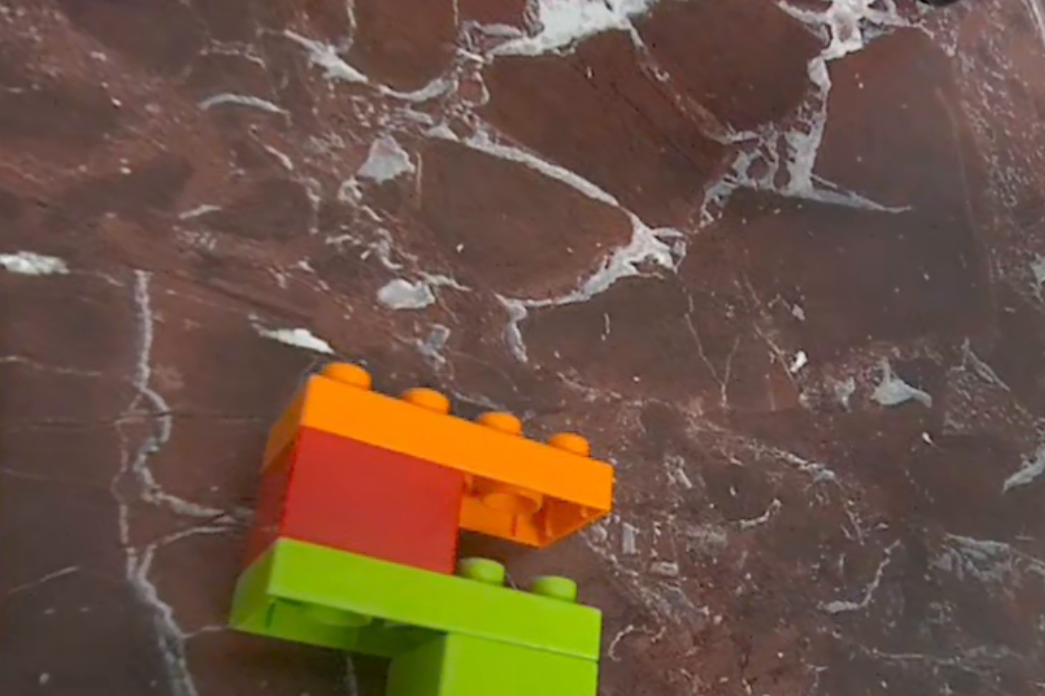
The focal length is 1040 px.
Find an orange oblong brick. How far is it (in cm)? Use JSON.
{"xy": [537, 489], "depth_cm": 20.6}
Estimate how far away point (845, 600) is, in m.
0.286
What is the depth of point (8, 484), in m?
0.186
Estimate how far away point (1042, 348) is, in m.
0.373
